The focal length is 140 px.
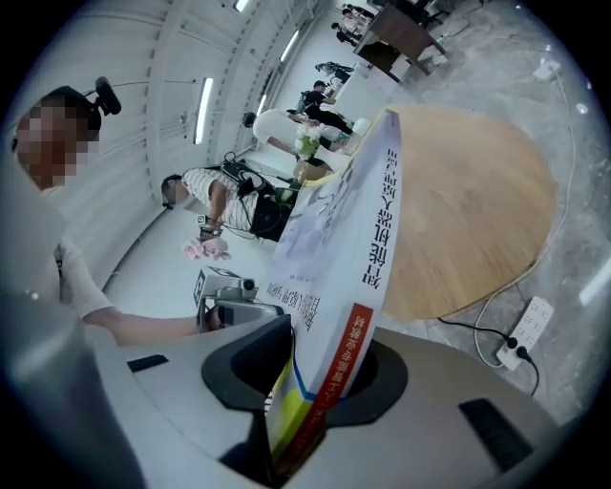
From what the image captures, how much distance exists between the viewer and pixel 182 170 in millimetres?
2077

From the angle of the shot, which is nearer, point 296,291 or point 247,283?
point 296,291

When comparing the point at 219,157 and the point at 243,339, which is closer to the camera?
the point at 243,339

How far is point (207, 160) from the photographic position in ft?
8.86

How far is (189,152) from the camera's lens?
203.3 centimetres

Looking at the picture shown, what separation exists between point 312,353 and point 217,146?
13.276ft

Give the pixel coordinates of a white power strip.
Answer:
[532, 322]

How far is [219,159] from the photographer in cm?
296.2

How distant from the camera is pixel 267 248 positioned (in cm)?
233.3

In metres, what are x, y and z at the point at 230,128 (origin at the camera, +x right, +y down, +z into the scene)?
(-1.910, -2.920, 2.775)

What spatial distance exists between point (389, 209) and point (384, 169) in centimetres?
2.7

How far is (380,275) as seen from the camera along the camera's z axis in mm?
61

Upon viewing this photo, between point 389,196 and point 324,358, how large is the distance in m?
0.09

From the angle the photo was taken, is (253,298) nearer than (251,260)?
Yes

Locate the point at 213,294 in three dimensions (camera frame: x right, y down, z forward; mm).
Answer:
(-144, 76, 194)

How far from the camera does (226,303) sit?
6.79 inches

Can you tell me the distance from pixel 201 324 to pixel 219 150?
13.295 ft

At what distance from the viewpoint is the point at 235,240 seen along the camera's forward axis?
225.2cm
